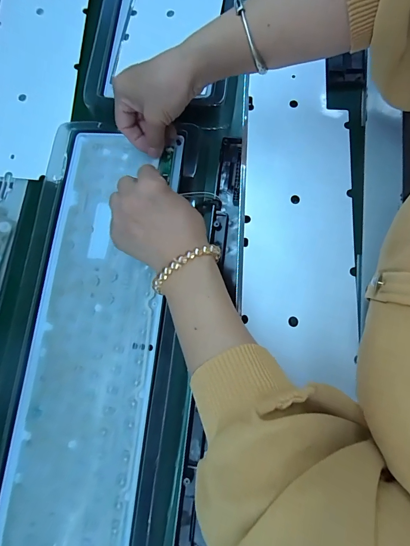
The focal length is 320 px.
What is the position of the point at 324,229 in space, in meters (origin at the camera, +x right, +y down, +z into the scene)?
(0.129, -0.048, 0.333)

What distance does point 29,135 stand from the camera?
1.359ft

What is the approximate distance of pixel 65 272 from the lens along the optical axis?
0.363m

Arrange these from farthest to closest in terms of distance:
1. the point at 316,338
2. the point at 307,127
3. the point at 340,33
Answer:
the point at 307,127 > the point at 316,338 > the point at 340,33

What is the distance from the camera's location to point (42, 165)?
41.0 cm

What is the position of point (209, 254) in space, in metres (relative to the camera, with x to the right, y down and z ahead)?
(0.004, -0.018, 0.273)

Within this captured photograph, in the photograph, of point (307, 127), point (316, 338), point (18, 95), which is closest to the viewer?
point (316, 338)

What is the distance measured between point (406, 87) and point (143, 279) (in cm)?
29.4

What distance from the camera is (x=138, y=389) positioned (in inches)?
13.14

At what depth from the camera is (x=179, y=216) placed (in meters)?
0.272

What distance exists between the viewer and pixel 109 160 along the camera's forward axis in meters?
0.366

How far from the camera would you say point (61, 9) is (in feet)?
1.369

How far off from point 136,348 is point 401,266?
0.831 feet

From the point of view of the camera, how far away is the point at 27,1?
1.352ft

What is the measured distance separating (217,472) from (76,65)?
0.484 meters

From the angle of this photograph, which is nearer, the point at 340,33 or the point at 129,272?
the point at 340,33

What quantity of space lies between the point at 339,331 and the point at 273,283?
79mm

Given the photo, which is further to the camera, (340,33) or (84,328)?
(84,328)

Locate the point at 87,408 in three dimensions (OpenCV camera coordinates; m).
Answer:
(-0.114, 0.129, 0.343)

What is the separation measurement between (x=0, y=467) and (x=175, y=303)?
0.291 metres

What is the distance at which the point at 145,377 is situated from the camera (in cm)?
33.4

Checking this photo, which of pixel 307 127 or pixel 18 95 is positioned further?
pixel 18 95

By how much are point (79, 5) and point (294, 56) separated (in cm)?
34.4
